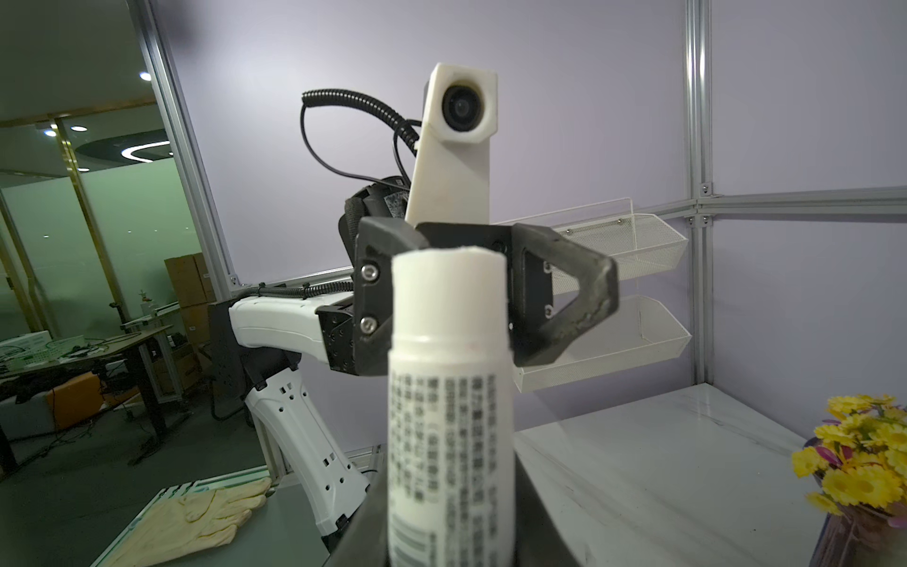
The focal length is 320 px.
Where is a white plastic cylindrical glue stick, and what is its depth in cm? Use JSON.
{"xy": [451, 359], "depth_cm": 5.4}
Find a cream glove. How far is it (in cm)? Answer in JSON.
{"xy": [187, 524], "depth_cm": 61.7}
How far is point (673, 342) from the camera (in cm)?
60.2
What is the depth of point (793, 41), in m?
0.503
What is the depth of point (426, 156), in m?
0.170
